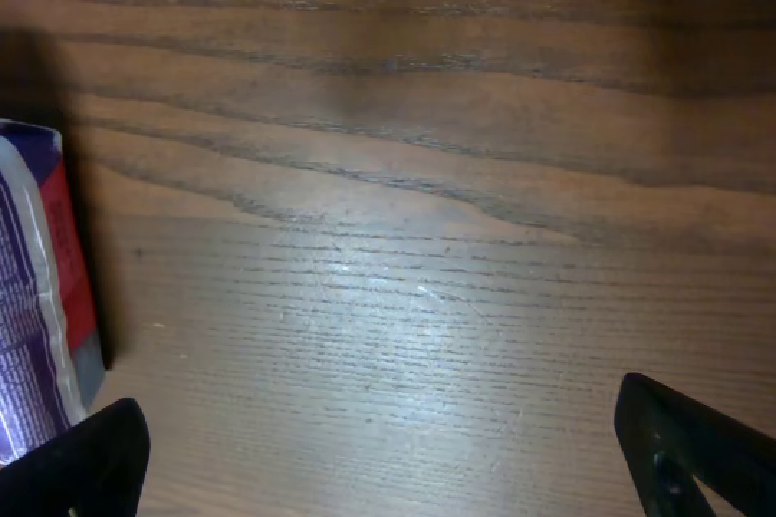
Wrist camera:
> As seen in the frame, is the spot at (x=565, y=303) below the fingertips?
no
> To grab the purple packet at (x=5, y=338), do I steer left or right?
left
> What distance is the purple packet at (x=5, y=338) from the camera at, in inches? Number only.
5.6
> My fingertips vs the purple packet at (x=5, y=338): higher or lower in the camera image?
lower
